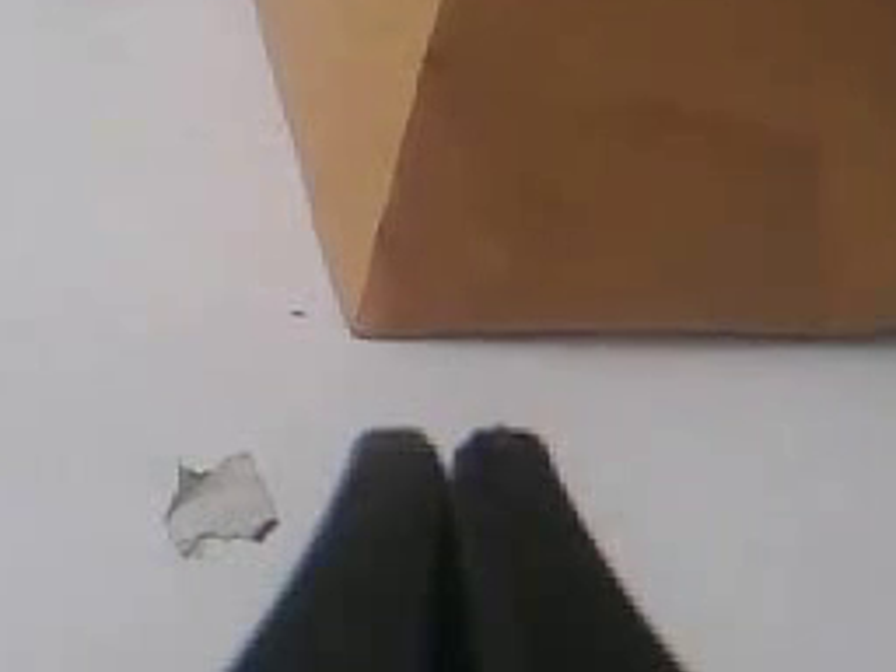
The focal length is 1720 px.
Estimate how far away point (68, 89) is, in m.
0.406
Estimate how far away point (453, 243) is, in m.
0.339
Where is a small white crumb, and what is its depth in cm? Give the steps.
Pixel: (222, 505)
Edges: (166, 516), (268, 492)
Apparent span = √((268 - 166)² + (516 - 492)²) = 105 px
Physical span ≈ 1.9 cm
Depth = focal length × physical span / apparent span = 1720 × 1.9 / 105 = 31.1 cm
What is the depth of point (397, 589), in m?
0.093
